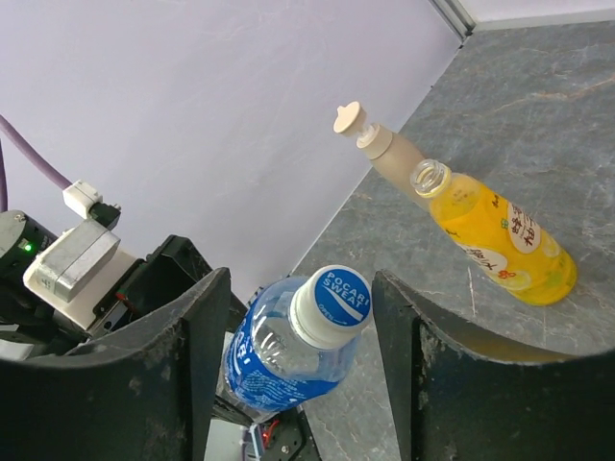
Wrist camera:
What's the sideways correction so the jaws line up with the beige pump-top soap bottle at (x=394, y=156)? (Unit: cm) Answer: right 12
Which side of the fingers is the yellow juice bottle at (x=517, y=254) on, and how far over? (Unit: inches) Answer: right 7
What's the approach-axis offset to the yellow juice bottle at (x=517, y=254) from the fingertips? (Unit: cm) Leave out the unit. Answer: 11
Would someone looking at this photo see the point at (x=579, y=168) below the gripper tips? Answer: no
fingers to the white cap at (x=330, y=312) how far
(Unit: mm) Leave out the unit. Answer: 18
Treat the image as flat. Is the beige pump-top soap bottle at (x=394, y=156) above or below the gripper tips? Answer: above
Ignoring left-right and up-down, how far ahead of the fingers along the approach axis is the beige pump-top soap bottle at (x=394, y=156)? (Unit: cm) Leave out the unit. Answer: 31
